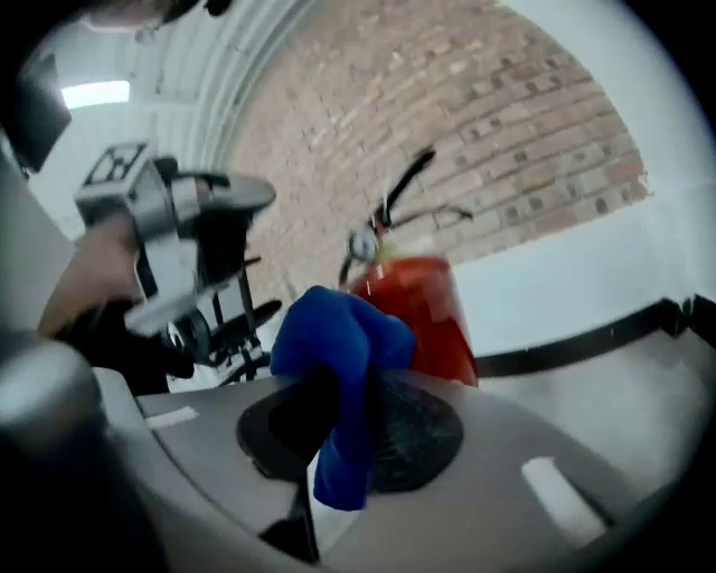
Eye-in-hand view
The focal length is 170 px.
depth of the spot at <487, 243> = 15 in
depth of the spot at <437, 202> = 17 in
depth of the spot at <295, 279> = 37 in
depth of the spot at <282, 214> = 35 in
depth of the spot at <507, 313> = 14 in
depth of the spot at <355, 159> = 21 in
